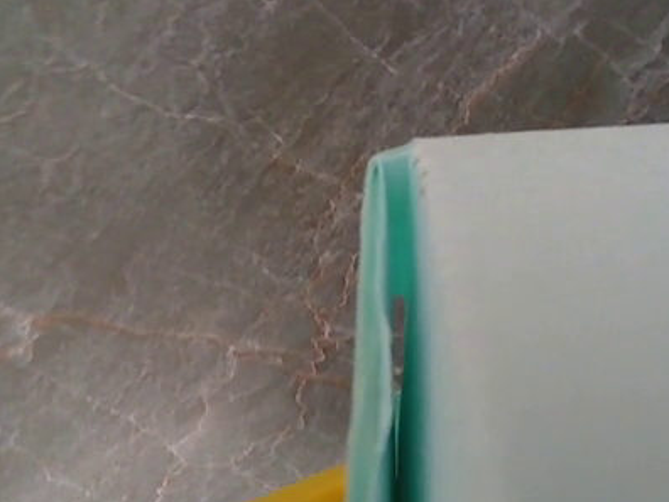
What distance separates the point at (578, 124) from the camera?
I'd say 10.3 cm.

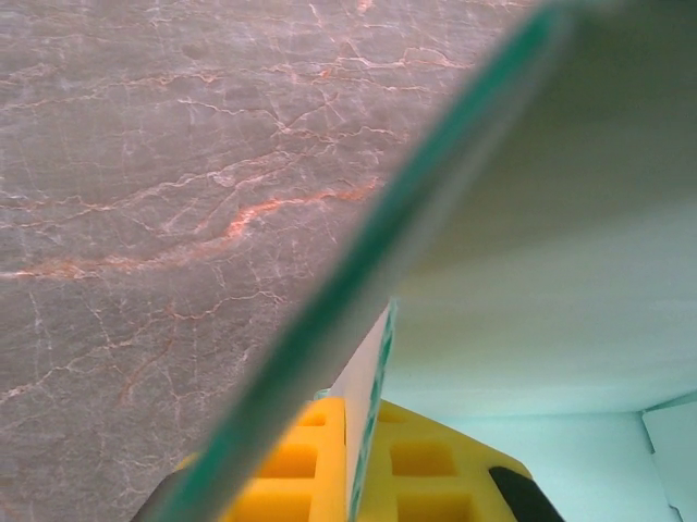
What distance separates the point at (82, 273) from the camera?
I'd say 18.1 cm.

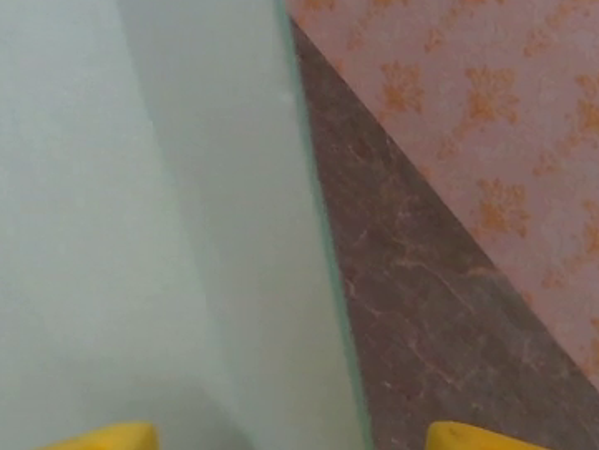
What distance separates the point at (4, 15) from the camera?
I'd say 8.5 cm.

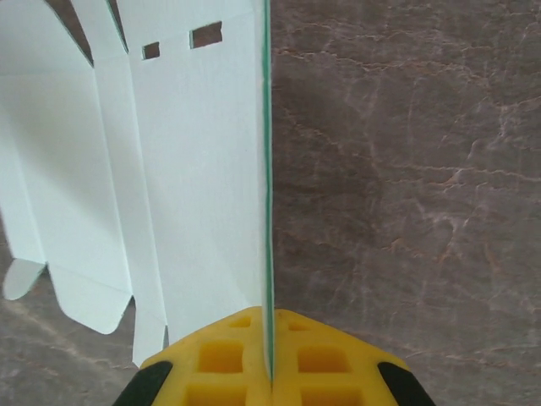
What distance separates the point at (499, 41) from the camera?
I'd say 19.4 cm.

